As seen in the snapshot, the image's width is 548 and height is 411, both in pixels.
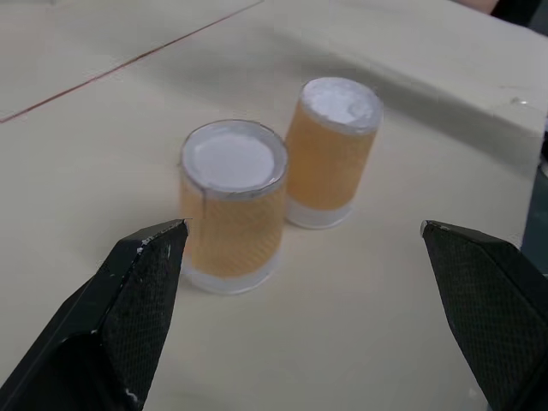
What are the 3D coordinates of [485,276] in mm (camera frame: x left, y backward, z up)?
(-45, -72, -15)

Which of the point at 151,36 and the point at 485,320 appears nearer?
the point at 485,320

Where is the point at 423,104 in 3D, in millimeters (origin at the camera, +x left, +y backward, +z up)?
(-164, -368, 111)

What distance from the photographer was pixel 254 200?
164 millimetres

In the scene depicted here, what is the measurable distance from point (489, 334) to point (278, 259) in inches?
6.37

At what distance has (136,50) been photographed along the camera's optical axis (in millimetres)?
346

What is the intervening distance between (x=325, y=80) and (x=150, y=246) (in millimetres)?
180

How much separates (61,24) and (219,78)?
0.182m

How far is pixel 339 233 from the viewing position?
0.810ft

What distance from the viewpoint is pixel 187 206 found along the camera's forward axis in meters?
0.169

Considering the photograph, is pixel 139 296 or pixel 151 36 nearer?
pixel 139 296

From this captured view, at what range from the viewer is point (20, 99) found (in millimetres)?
278

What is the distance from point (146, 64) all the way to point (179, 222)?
296mm

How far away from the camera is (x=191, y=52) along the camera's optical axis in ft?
1.176

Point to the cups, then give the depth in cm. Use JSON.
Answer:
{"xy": [232, 206], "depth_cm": 16.2}

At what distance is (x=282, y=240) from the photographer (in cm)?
23.7

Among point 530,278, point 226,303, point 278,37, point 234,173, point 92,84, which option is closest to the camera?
point 530,278

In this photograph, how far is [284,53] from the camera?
38.7cm
